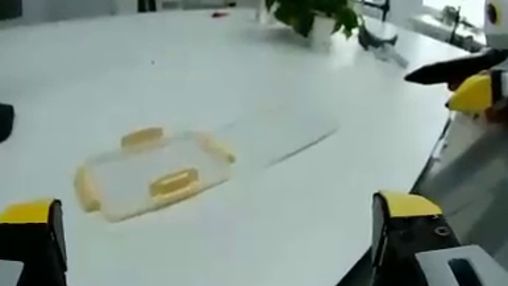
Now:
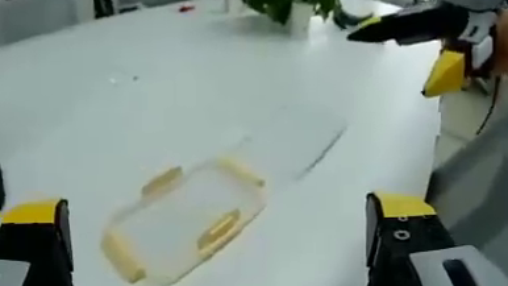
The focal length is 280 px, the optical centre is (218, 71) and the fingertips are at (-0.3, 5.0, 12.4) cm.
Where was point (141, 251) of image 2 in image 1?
[101, 188]
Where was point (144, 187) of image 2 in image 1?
[123, 138]
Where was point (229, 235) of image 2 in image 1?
[187, 192]
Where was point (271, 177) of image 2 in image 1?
[244, 156]
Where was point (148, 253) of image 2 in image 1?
[107, 191]
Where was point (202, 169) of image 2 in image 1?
[182, 138]
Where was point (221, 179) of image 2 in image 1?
[197, 149]
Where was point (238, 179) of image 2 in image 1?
[211, 152]
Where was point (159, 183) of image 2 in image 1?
[139, 139]
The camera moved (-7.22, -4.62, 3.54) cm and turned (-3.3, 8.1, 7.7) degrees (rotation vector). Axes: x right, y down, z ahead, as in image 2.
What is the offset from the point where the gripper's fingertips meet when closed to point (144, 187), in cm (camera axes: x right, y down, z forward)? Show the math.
Same point in image 1: (123, 138)
Lens distortion: noticeable, but triangulation still works here
Without the rotation = (123, 138) rotated by (3.3, -8.1, -7.7) degrees = (88, 140)
Disparity in x = 88 - 144 = -56 px
Pixels from centre = 88 - 218 = -130 px
Depth = (focal length * move right - pixels from centre * move ahead) / disparity = (280 * (-7.22) - (-130) * 3.54) / (-56) = (-2021.6 - (-460.2)) / (-56) = -1561.4 / (-56) = 27.9 cm
Right of the camera: about -8.1 cm
Down from the camera: about 12.7 cm
Offset = (right, down, depth) - fingertips = (-8.1, 12.7, 27.9) - (-0.3, 5.0, 12.4) = (-7.8, 7.7, 15.5) cm
Would the fingertips close on that exact spot? no
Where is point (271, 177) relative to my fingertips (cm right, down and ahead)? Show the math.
Same point in image 1: (244, 156)
Lens distortion: small
Without the rotation = (244, 156) rotated by (3.3, -8.1, -7.7) degrees = (214, 137)
Disparity in x = 214 - 271 = -57 px
Pixels from centre = 214 - 218 = -4 px
Depth = (focal length * move right - pixels from centre * move ahead) / disparity = (280 * (-7.22) - (-4) * 3.54) / (-57) = (-2021.6 - (-14.16)) / (-57) = -2007.44 / (-57) = 35.2 cm
Right of the camera: about 7.1 cm
Down from the camera: about 14.3 cm
Offset = (right, down, depth) - fingertips = (7.1, 14.3, 35.2) - (-0.3, 5.0, 12.4) = (7.4, 9.3, 22.8) cm
Would the fingertips close on that exact spot? no
